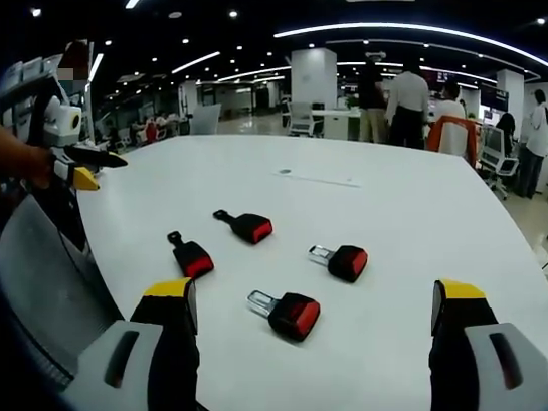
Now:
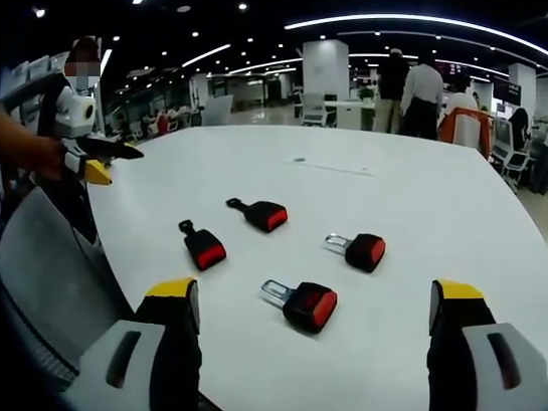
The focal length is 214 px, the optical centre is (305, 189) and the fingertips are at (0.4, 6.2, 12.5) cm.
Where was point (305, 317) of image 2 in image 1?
[289, 325]
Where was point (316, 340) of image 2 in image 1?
[300, 347]
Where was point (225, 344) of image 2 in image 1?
[215, 352]
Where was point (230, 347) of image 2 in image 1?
[220, 354]
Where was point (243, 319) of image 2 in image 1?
[231, 327]
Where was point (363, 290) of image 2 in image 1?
[346, 300]
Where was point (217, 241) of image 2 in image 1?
[205, 253]
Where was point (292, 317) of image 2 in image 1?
[277, 326]
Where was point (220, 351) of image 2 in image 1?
[210, 358]
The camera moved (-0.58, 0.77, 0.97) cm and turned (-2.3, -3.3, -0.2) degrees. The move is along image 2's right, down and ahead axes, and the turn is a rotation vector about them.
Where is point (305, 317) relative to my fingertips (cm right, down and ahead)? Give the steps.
Same point in image 1: (289, 325)
Lens distortion: too large to triangulate
Depth ≈ 18.7 cm
Right of the camera ≈ 0.0 cm
Down from the camera ≈ 12.8 cm
From the fingertips = (right, down, depth) − fingertips = (0.0, 12.8, 18.7) − (0.4, 6.2, 12.5) = (-0.4, 6.6, 6.2) cm
Between the fingers? no
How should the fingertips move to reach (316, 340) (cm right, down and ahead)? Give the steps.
Same point in image 1: (300, 347)
Lens distortion: too large to triangulate
Depth ≈ 18.5 cm
Right of the camera ≈ 1.2 cm
Down from the camera ≈ 16.0 cm
From the fingertips = (right, down, depth) − fingertips = (1.2, 16.0, 18.5) − (0.4, 6.2, 12.5) = (0.8, 9.8, 6.0) cm
Between the fingers? no
